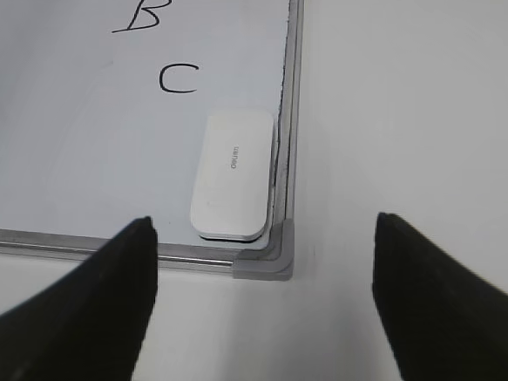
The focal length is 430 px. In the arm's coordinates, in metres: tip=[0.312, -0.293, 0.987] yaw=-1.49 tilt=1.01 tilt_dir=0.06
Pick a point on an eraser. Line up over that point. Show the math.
Eraser: pixel (233, 176)
Going straight down, the gripper lands at: (248, 360)
Gap right in the image ≈ -0.014 m
Gap up in the image ≈ 0.138 m
Image right, in the arm's axes = (cos(yaw), sin(yaw)) = (cos(-1.49), sin(-1.49)) = (0.081, -0.997)
Image up, in the arm's axes = (-sin(yaw), cos(yaw)) = (0.997, 0.081)
Move = gap right * image right + gap up * image up = -0.014 * (0.081, -0.997) + 0.138 * (0.997, 0.081) = (0.136, 0.025) m
New position = tip + move = (0.312, -0.293) + (0.136, 0.025) = (0.448, -0.268) m
Length of the move = sqrt(0.136^2 + 0.025^2) = 0.138 m
Lined up to begin with (within 0.02 m)? 0.138 >= 0.02, so no
